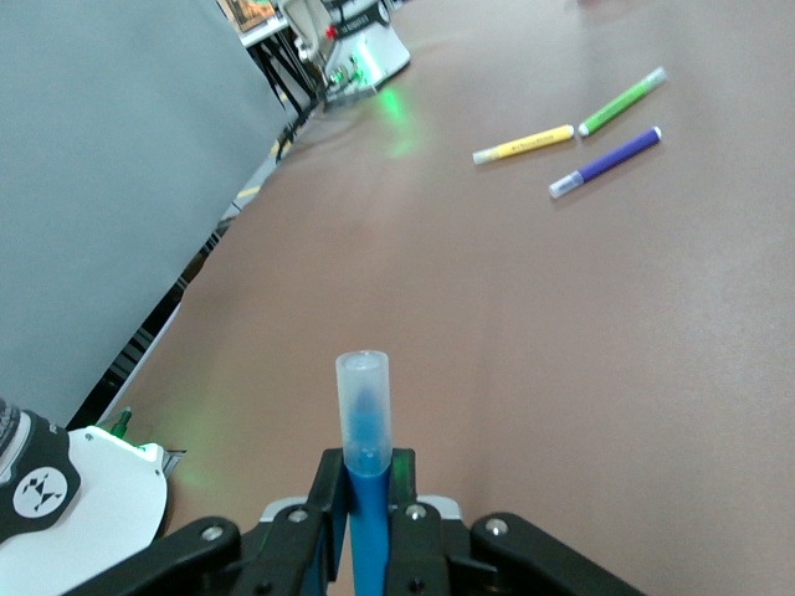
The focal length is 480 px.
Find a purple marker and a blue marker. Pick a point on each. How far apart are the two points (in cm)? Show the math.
Purple marker: at (652, 135), depth ≈ 51.9 cm
Blue marker: at (363, 371), depth ≈ 14.1 cm
Difference across the image ≈ 34.8 cm
Depth difference = 51.9 - 14.1 = 37.8 cm
Total distance = sqrt(difference across the image^2 + depth difference^2) = sqrt(34.8^2 + 37.8^2) = 51.4 cm
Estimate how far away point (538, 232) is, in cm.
50.9
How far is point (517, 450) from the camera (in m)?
0.355
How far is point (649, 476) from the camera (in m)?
0.304
